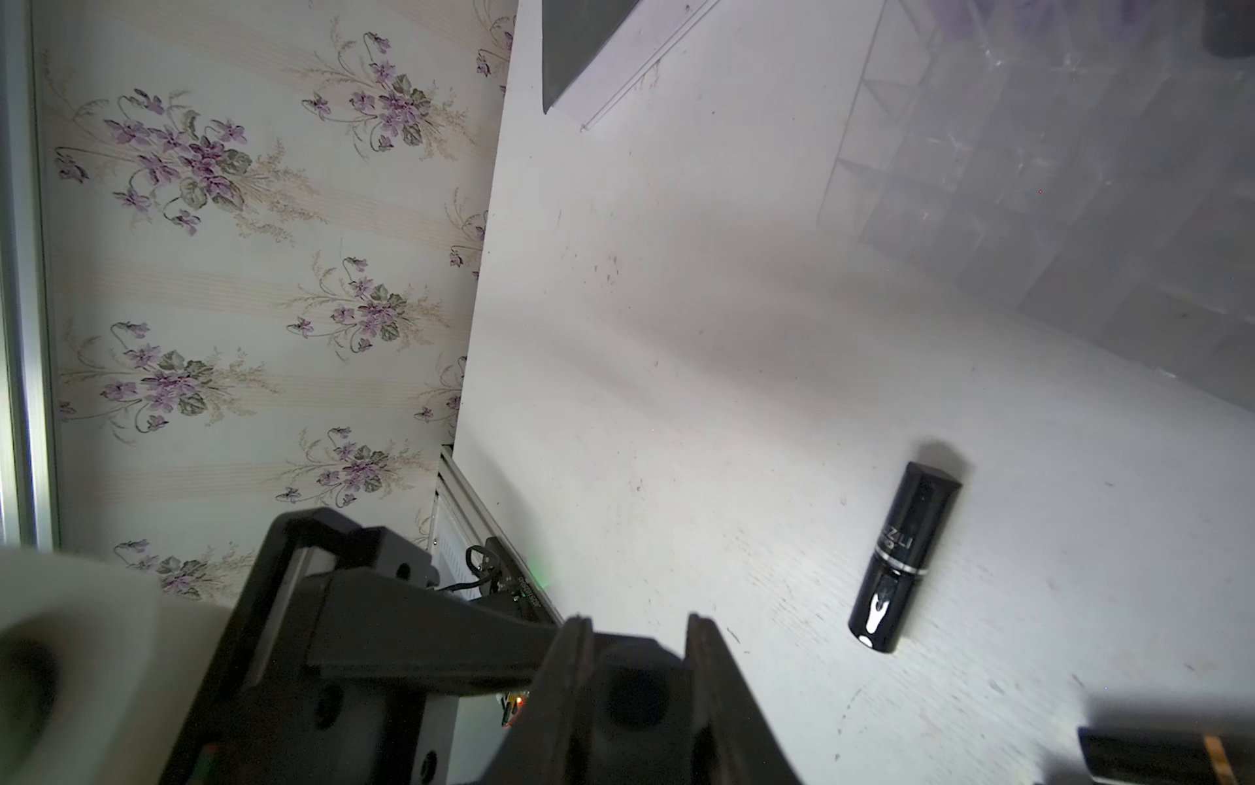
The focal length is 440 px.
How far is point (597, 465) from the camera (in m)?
0.370
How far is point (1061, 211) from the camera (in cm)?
15.9
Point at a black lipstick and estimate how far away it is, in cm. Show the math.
Pixel: (925, 488)
Edges: (864, 643), (936, 469)
Span in pixels = √((936 − 864)² + (643 − 469)²) = 188 px
Real span ≈ 7.8 cm
Distance = focal length × real span / span in pixels = 440 × 7.8 / 188 = 18.3 cm
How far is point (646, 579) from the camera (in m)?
0.321
